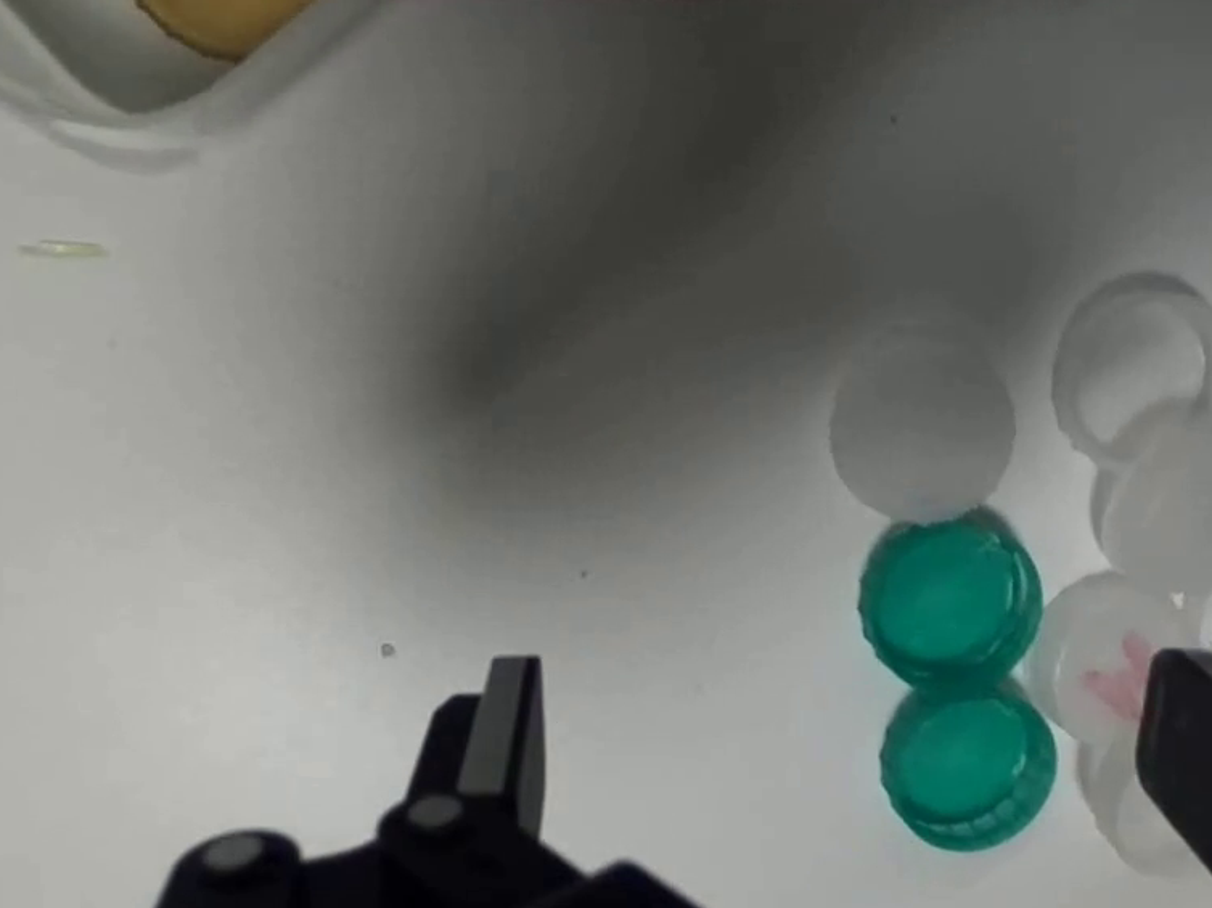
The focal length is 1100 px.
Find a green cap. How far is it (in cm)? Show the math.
Pixel: (971, 740)
Opposite edges: (881, 775), (1054, 763)
Apparent span = sqrt((1054 - 881)^2 + (775 - 763)^2) = 173 px
True span: about 4.1 cm
Depth = focal length * true span / apparent span = 1100 * 4.1 / 173 = 26.1 cm
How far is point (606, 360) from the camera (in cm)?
23.0
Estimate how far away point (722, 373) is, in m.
0.23
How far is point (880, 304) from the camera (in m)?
0.24
